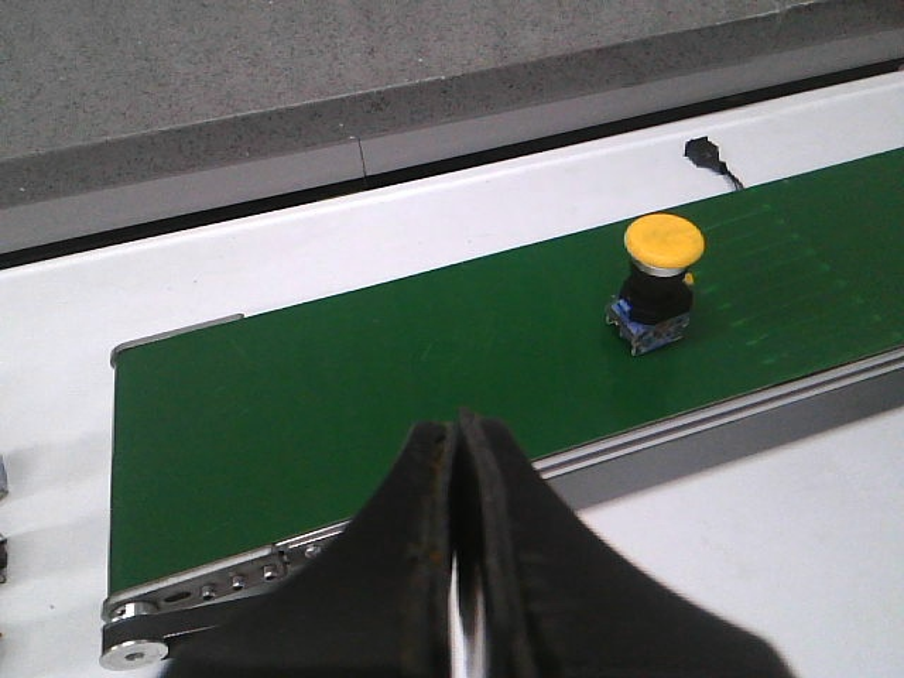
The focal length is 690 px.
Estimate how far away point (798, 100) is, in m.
0.656
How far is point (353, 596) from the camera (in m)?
0.066
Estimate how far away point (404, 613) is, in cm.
6.3
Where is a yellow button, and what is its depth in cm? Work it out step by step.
Pixel: (664, 240)
Opposite edges: (625, 241), (704, 241)
Size in the image = 704 - 625 = 79 px
Actual size ≈ 3.6 cm
Depth = focal length × actual size / size in the image = 690 × 3.6 / 79 = 31.4 cm
